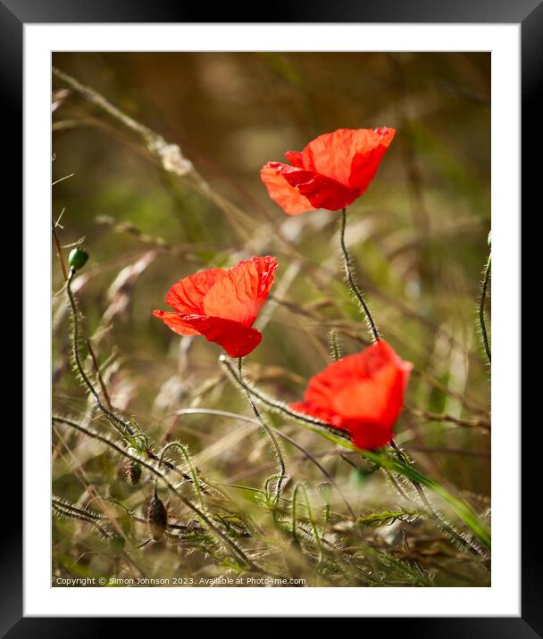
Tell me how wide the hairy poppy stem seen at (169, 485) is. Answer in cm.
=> 0.2cm.
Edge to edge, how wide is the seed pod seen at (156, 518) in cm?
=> 0.8cm.
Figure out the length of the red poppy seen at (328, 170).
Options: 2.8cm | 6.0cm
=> 6.0cm
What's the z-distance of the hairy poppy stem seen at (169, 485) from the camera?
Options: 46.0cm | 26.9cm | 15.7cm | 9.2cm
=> 46.0cm
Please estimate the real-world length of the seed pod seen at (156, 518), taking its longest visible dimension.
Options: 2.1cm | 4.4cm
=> 2.1cm
